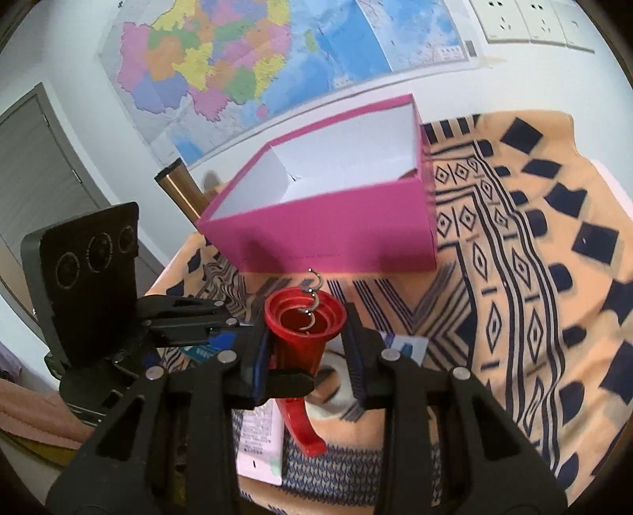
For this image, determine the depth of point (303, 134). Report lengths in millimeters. About 407 millimeters.
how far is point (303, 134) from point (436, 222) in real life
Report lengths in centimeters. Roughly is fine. About 29 centimeters.
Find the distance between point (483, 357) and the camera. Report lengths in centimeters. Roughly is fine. About 13 centimeters.
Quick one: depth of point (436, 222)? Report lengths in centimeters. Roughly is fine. About 24 centimeters.
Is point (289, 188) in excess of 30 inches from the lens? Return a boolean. False
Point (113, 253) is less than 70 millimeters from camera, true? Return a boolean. False
